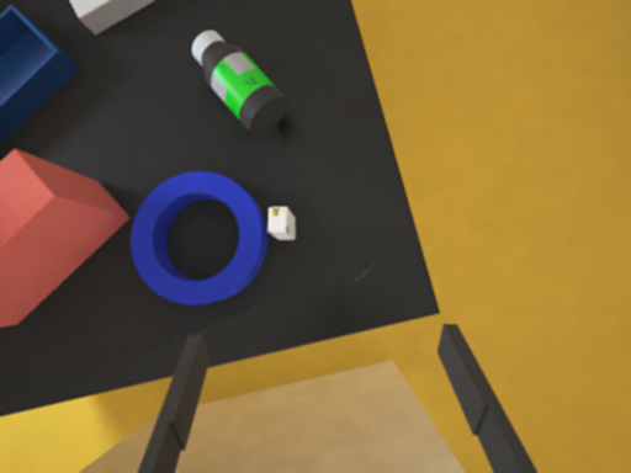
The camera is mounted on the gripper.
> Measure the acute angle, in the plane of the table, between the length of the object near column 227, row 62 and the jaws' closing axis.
52 deg
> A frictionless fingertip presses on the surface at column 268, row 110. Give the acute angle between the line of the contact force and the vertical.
89 deg
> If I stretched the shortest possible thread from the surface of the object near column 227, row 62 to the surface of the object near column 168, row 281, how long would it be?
4.6 centimeters
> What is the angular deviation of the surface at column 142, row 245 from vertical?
90 deg
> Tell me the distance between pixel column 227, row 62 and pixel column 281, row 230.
15.3 centimeters
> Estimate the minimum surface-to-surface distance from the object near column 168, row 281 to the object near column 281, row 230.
1.1 centimeters
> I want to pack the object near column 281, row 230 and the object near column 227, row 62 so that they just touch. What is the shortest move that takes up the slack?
7.7 centimeters
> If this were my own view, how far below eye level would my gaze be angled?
82 deg
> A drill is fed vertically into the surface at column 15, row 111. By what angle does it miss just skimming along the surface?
0 deg
